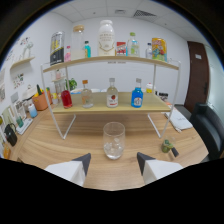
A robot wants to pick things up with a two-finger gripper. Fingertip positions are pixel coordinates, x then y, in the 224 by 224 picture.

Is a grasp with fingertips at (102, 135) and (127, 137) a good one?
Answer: Yes

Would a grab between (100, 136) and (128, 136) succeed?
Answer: Yes

